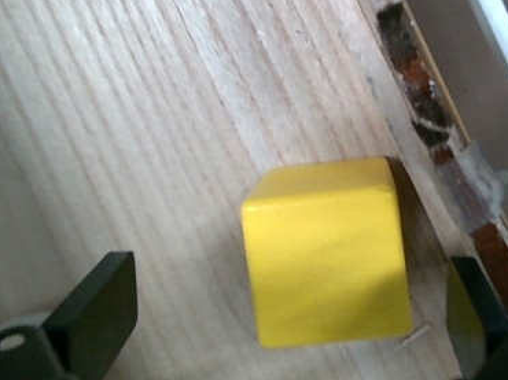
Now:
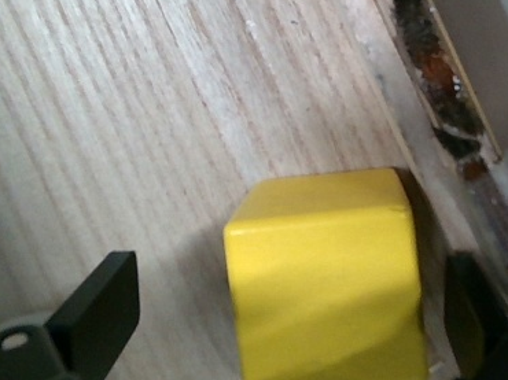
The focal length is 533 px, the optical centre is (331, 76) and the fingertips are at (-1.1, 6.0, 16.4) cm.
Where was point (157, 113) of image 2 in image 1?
[181, 110]
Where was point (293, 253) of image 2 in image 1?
[298, 227]
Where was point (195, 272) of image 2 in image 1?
[215, 248]
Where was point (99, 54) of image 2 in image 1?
[131, 60]
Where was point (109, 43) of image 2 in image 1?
[139, 51]
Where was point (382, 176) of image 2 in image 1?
[375, 163]
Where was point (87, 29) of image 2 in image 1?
[120, 39]
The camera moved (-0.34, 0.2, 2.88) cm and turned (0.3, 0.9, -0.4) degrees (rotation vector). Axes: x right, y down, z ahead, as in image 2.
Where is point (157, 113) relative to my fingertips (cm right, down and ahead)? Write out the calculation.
In image 1: (181, 110)
Lens distortion: small
Without the rotation = (181, 110) rotated by (-0.3, -0.9, 0.4) degrees = (172, 112)
Parallax in x = 172 - 157 = 15 px
Pixels from centre = 172 - 331 = -159 px
Depth = (focal length * move right - pixels from centre * move ahead) / parallax = (533 * (-0.34) - (-159) * 2.88) / 15 = (-181.22 - (-457.92)) / 15 = 276.7 / 15 = 18.4 cm
Right of the camera = (x - centre x) * depth / focal length = (157 - 331) * 18.4 / 533 = -6.0 cm
Down from the camera = (y - centre y) * depth / focal length = (113 - 76) * 18.4 / 533 = 1.3 cm
From the fingertips = (right, down, depth) - fingertips = (-6.0, 1.3, 18.4) - (-1.1, 6.0, 16.4) = (-4.9, -4.7, 2.0) cm
Is that point where the fingertips would close? no
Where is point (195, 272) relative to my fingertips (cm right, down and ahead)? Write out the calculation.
In image 1: (215, 248)
Lens distortion: small
Without the rotation = (215, 248) rotated by (-0.3, -0.9, 0.4) degrees = (205, 251)
Parallax in y = 251 - 272 = -21 px
Pixels from centre = 251 - 76 = 175 px
Depth = (focal length * move down - pixels from centre * move ahead) / parallax = (533 * 0.2 - 175 * 2.88) / (-21) = (106.6 - 504) / (-21) = -397.4 / (-21) = 18.9 cm
Right of the camera = (x - centre x) * depth / focal length = (195 - 331) * 18.9 / 533 = -4.8 cm
Down from the camera = (y - centre y) * depth / focal length = (272 - 76) * 18.9 / 533 = 7.0 cm
From the fingertips = (right, down, depth) - fingertips = (-4.8, 7.0, 18.9) - (-1.1, 6.0, 16.4) = (-3.7, 1.0, 2.5) cm
Is that point where the fingertips would close? no
